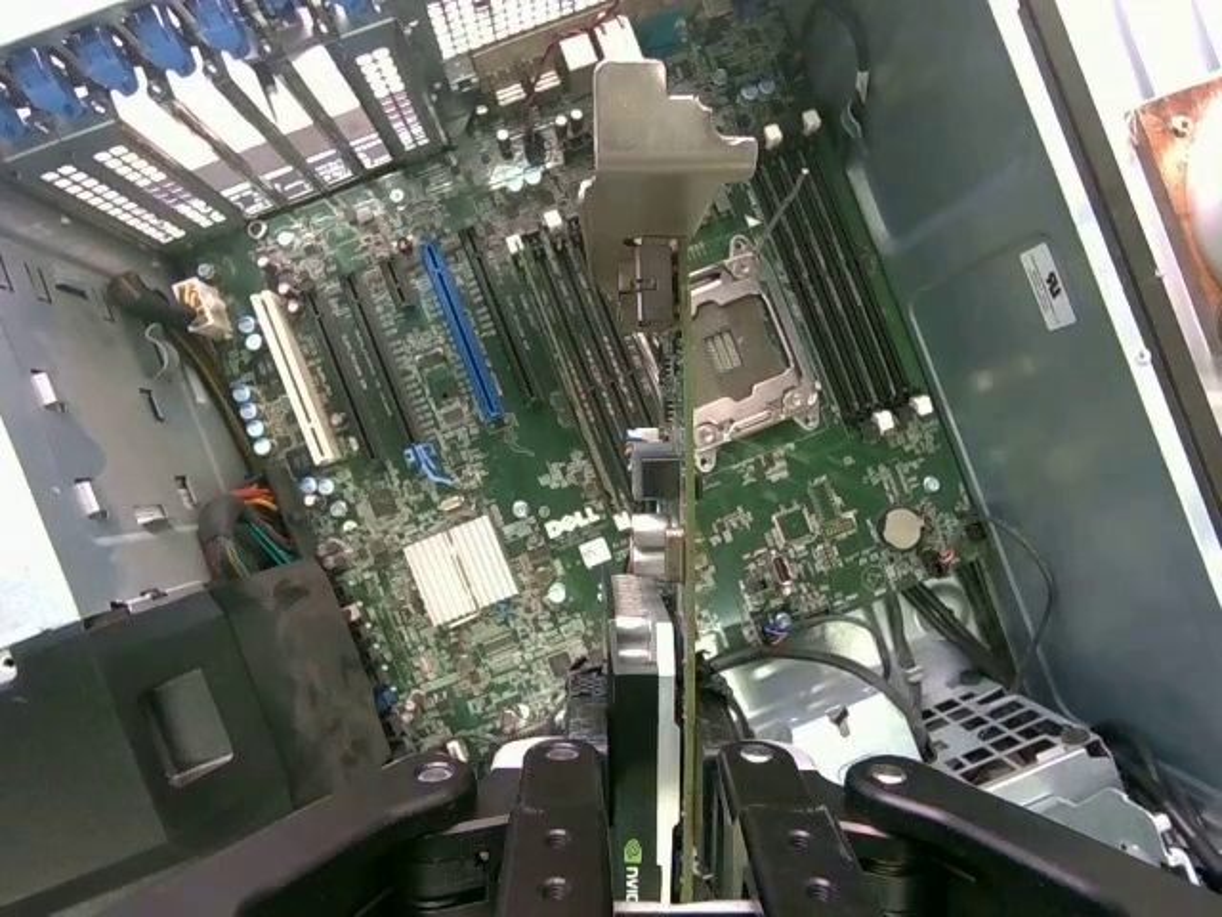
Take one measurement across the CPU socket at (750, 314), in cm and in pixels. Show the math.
Physical span ≈ 9.6 cm
Opposite edges: (746, 239), (758, 431)
Span in pixels = √((758 − 746)² + (431 − 239)²) = 192 px
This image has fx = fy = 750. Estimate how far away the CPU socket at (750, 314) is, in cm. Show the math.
Depth = focal length × physical span / span in pixels = 750 × 9.6 / 192 = 37.5 cm
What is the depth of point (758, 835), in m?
0.085
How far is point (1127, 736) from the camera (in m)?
0.319
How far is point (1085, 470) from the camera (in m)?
0.278
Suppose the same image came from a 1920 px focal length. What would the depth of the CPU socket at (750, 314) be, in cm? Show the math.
Depth = focal length × physical span / span in pixels = 1920 × 9.6 / 192 = 96.0 cm
